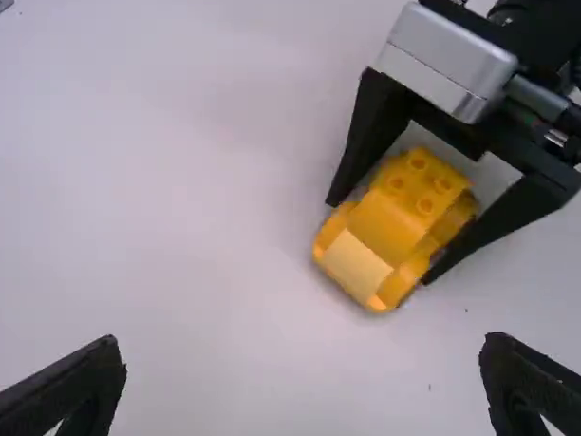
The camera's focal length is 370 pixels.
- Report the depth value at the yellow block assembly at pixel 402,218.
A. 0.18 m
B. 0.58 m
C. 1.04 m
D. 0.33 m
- A
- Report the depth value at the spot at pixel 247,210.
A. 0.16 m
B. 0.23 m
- B
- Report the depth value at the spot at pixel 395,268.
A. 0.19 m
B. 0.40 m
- A
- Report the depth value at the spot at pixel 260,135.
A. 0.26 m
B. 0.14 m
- A
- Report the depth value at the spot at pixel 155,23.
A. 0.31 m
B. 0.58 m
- A
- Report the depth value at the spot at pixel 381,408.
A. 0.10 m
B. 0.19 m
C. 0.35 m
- B
